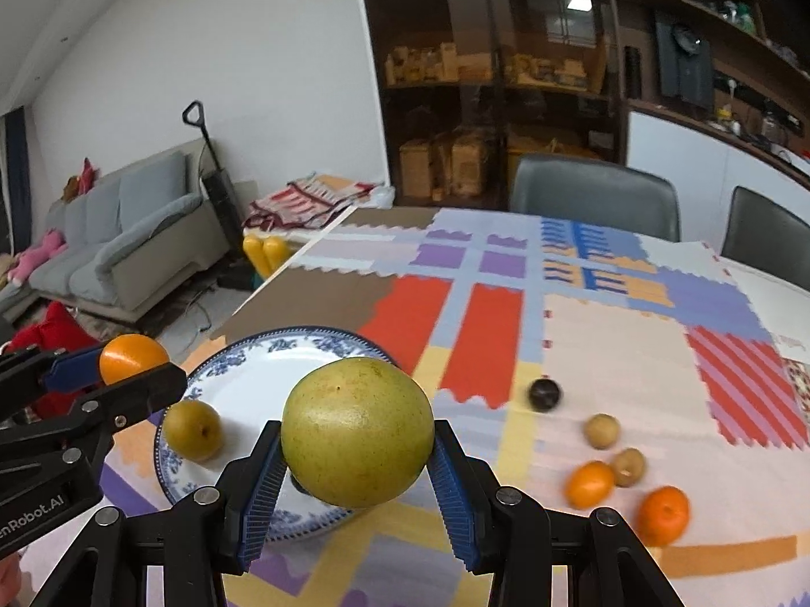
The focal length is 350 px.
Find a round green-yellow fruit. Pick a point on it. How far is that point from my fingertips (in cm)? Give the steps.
Where the fingertips would meet: pixel (360, 431), depth ≈ 12.9 cm
Round green-yellow fruit: pixel (356, 421), depth ≈ 9.1 cm
Forward = object depth − fingertip depth = 9.1 − 12.9 = -3.8 cm
Right of the fingertips ≈ -0.1 cm
Down from the fingertips ≈ -1.4 cm
Distance = √(forward² + right² + down²) = √((-3.8)² + (-0.1)² + (-1.4)²) = 4.1 cm
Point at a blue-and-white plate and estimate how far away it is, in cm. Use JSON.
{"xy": [247, 379], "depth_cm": 31.9}
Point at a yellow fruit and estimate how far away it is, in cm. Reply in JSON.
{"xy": [190, 429], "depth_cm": 23.0}
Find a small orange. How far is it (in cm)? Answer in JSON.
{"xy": [591, 480], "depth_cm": 17.0}
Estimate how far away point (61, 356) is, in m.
0.130
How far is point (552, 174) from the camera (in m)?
0.539
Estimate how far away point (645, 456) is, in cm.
19.1
